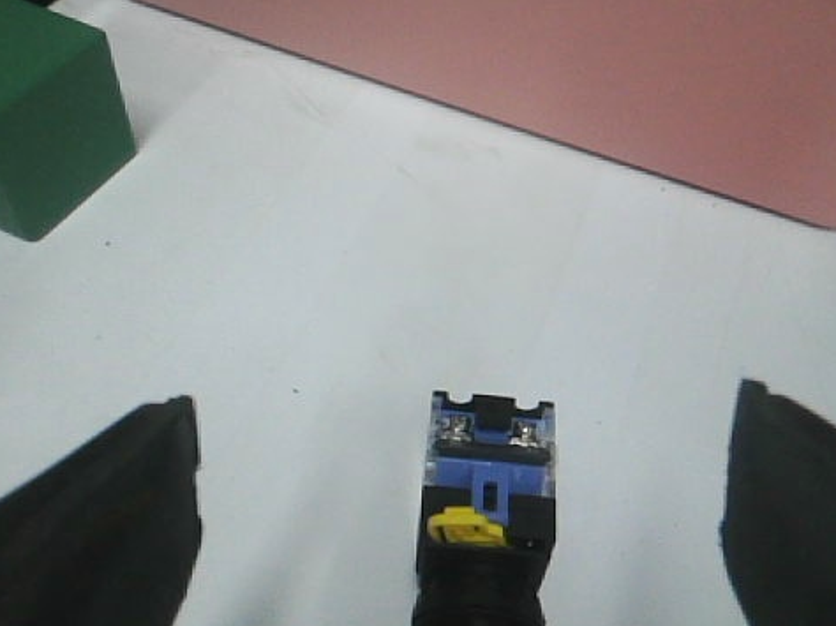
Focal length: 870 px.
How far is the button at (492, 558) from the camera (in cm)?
18.5
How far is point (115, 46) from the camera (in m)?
0.322
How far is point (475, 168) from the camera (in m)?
0.300
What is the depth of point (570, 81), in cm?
28.7
